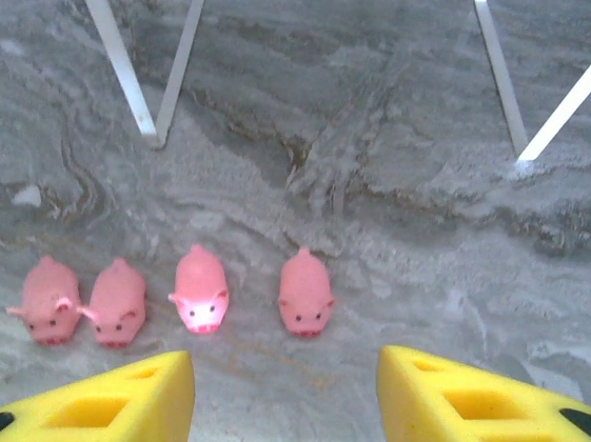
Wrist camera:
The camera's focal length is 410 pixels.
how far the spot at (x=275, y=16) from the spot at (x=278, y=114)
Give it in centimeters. 13.0 cm
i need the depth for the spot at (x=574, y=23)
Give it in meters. 0.400 m
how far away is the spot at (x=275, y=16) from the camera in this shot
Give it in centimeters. 39.8 cm
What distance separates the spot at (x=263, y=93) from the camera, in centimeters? 34.6 cm
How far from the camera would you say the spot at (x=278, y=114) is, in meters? 0.335 m
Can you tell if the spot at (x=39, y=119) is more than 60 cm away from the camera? no
